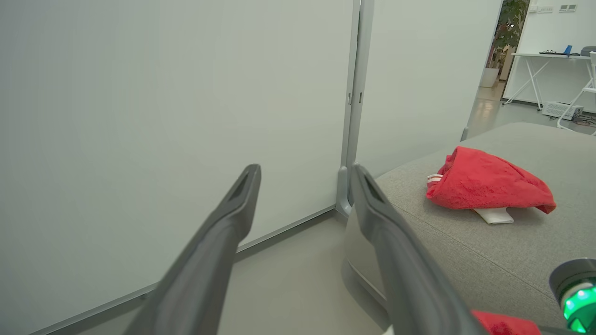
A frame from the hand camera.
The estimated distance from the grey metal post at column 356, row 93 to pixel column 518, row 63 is 395.1 cm.
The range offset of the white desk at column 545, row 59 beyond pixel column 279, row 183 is 211.4 cm.
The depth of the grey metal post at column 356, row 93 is 75.7 cm.
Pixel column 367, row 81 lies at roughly 75.7 cm from the camera.
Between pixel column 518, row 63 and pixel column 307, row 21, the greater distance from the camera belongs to pixel column 518, row 63.
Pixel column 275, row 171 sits 67.3 cm from the camera.
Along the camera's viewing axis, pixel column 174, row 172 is 50.9 cm out.
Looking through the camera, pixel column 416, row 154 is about 111.1 cm away.
